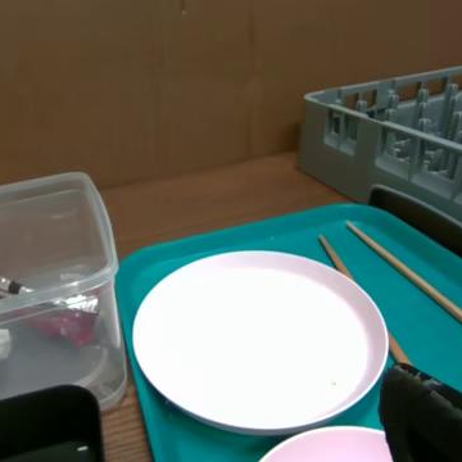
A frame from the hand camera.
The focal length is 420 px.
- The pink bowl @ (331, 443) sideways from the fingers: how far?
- 0.07 m to the right
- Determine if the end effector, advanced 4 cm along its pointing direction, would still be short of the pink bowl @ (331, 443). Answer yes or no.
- yes
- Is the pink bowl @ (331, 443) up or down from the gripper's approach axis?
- down
